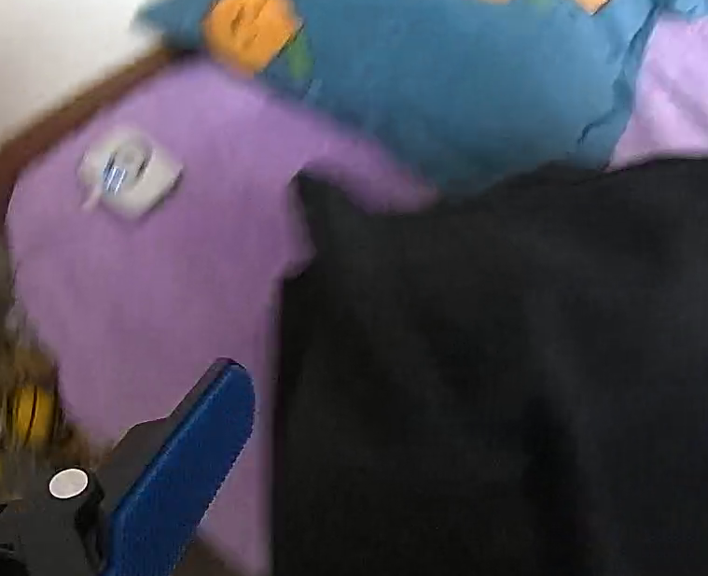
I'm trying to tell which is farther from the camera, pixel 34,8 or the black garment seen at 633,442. pixel 34,8
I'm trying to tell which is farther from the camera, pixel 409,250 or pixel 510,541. pixel 409,250
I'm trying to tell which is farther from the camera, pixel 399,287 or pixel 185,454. pixel 399,287
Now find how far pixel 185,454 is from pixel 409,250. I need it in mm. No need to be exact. 186
